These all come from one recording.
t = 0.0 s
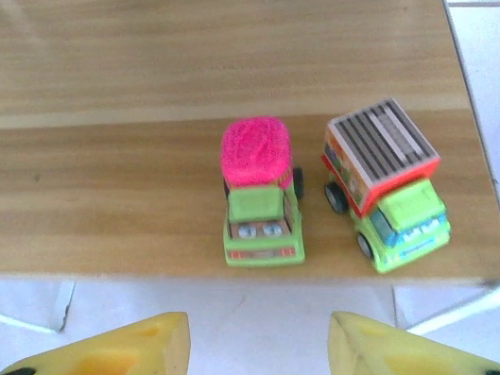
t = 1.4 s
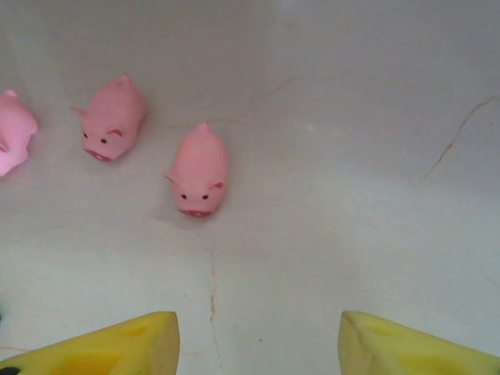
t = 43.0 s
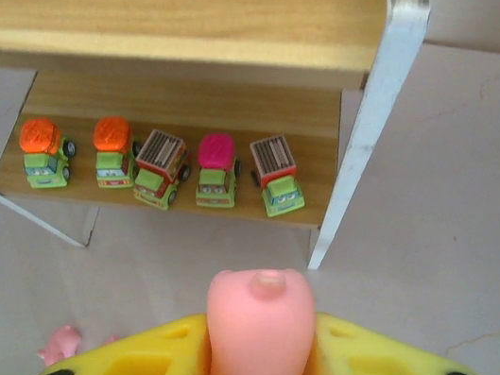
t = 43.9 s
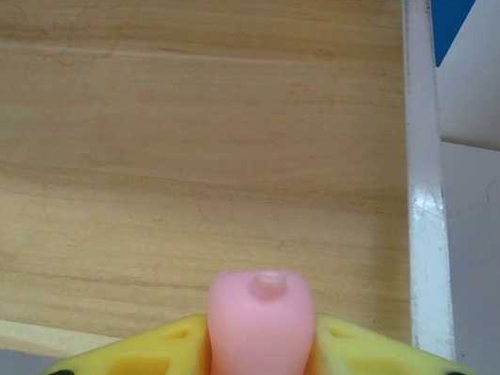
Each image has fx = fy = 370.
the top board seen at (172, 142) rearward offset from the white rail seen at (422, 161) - 4 centimeters
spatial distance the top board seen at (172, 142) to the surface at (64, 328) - 9 centimeters
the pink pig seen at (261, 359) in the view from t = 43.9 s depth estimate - 7 centimeters
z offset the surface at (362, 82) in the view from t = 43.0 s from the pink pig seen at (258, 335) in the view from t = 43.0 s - 5 centimeters
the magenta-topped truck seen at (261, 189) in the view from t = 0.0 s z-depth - 13 centimeters
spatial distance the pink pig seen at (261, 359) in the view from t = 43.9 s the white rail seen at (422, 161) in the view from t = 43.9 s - 9 centimeters
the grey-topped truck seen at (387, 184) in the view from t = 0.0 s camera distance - 12 centimeters
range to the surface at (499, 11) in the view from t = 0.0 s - 41 centimeters
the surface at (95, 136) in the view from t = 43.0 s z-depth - 29 centimeters
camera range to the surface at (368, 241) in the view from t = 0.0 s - 13 centimeters
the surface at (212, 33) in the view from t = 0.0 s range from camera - 21 centimeters
